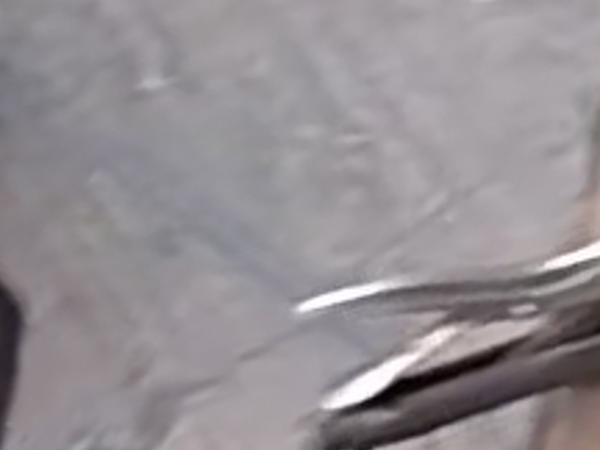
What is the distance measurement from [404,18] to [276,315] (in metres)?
0.147

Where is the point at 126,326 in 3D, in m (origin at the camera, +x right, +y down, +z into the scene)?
(-0.070, 0.041, 0.767)

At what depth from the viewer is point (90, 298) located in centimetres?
77.3

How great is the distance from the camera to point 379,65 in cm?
80.0

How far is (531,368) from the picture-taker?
0.566 metres

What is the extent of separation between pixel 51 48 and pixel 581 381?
34.1 cm

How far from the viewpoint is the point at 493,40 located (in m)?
0.812

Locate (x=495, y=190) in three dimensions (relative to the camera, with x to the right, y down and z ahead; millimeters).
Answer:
(82, -14, 770)

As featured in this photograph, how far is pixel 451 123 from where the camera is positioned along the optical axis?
0.780 metres

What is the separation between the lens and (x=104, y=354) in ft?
2.507

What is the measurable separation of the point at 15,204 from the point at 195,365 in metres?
0.104

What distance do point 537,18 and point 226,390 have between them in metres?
0.218

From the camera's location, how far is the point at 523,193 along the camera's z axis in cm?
76.5

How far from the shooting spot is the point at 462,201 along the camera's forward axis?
77.3cm

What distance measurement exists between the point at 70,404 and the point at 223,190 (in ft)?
0.354

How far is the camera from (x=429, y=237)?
77.2 centimetres

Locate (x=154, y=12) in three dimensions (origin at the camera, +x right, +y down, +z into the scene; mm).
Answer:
(-64, -94, 827)
